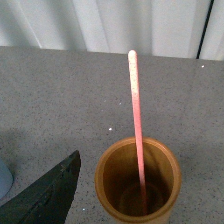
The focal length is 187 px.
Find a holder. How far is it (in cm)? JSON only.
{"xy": [101, 184], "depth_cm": 17.1}
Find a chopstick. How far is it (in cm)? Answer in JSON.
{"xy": [136, 117], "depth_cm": 17.3}
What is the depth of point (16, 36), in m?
0.583
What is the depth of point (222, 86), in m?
0.423
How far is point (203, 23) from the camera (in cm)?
44.1
